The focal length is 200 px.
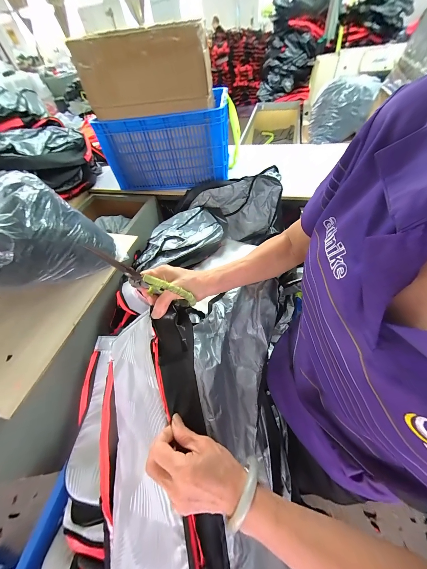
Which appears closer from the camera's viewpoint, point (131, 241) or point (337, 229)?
point (337, 229)

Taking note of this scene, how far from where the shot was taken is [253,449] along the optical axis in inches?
13.41

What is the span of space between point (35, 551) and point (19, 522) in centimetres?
60.0

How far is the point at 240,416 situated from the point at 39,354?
1.963 feet

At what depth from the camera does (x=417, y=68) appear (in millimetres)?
461

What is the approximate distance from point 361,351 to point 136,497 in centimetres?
43.7

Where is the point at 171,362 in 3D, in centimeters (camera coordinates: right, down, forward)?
(-6.4, 12.0, 31.1)

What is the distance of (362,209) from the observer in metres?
0.181

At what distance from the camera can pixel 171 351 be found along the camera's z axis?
0.317 meters

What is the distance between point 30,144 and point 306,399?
142.0 centimetres

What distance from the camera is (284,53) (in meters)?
1.769

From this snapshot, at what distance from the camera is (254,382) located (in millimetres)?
408

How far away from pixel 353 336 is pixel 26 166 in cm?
136.7

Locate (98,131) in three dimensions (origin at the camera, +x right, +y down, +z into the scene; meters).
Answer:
(-0.485, -0.646, 0.857)

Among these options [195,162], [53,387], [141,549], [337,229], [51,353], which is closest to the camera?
[337,229]

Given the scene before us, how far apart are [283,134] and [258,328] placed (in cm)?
239.7

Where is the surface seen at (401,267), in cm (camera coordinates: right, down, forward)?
(13.1, -1.2, 14.2)

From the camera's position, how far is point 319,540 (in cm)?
20.0

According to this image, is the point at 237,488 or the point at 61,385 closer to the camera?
the point at 237,488

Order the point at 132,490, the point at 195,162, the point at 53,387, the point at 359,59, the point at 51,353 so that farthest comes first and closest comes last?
1. the point at 359,59
2. the point at 195,162
3. the point at 53,387
4. the point at 51,353
5. the point at 132,490

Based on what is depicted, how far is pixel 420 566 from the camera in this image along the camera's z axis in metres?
0.184

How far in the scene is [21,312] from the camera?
0.703m

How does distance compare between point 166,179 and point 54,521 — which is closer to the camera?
point 54,521
